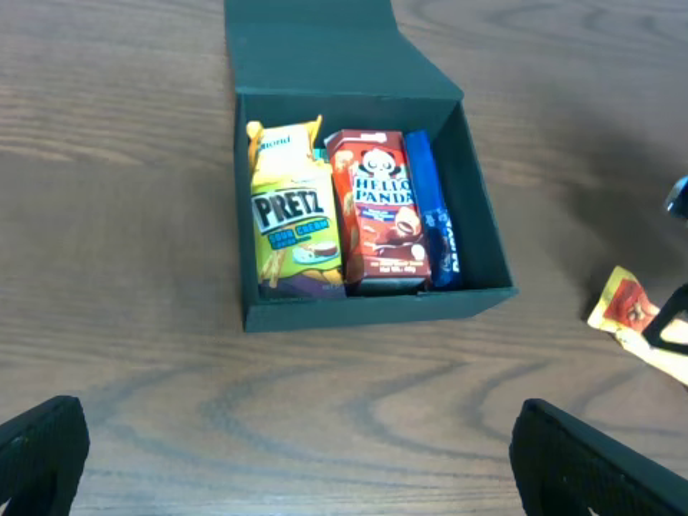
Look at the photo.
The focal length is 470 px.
<question>if the hand moves 200 millimetres straight ahead, does it still fall short of the box at pixel (326, 59)
(Y/N)</question>
<answer>Y</answer>
<question>if the hand moves 500 millimetres straight ahead, does it still fall short of the yellow snack packet at pixel (625, 313)
(Y/N)</question>
<answer>N</answer>
<question>If the end effector should aim straight at the box at pixel (326, 59), what in-plane move is needed?</question>
<answer>28 millimetres right, then 48 millimetres up</answer>
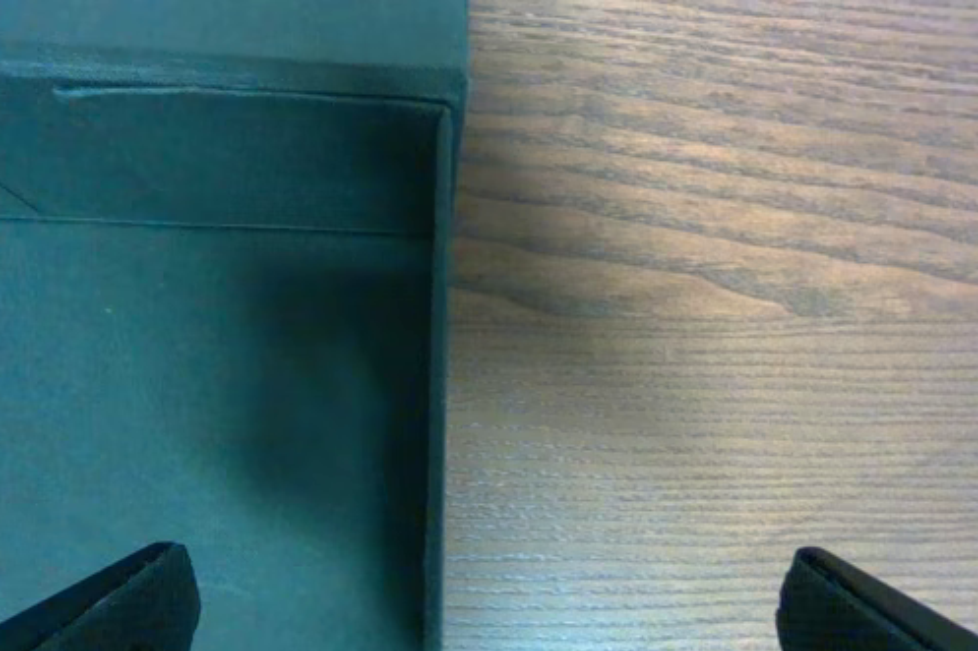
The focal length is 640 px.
<question>if the hand moves 200 millimetres straight ahead, does it still fall short of the box at pixel (152, 170)
(Y/N)</question>
<answer>N</answer>
<question>If the end effector should aim straight at the box at pixel (152, 170), what in-plane move is needed?</question>
<answer>82 millimetres left, then 44 millimetres up</answer>
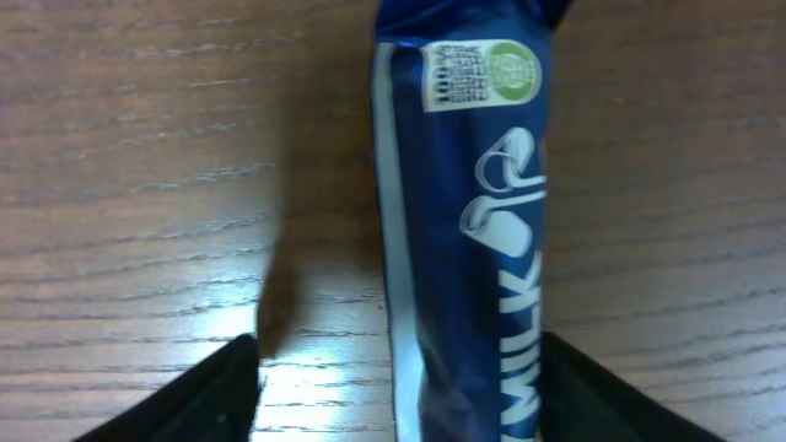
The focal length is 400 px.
<question>If the end effector should aim straight at the blue Eclipse pack at pixel (459, 84), what in-plane move is needed?</question>
<answer>12 millimetres right, then 64 millimetres up</answer>
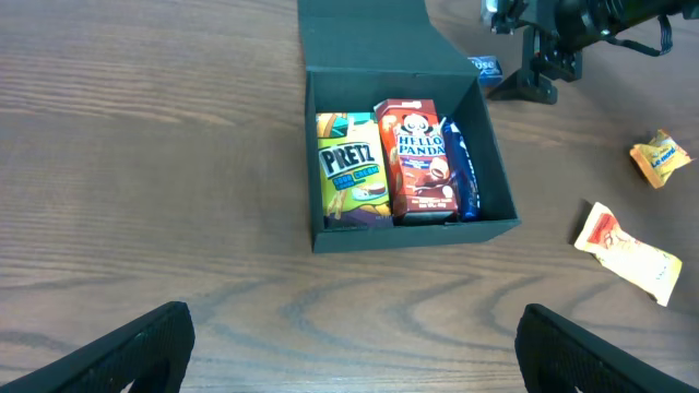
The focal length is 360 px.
<question>If the end effector should aim straight at the box at pixel (379, 56), what in-plane move is needed?</question>
<answer>32 millimetres right, then 38 millimetres up</answer>
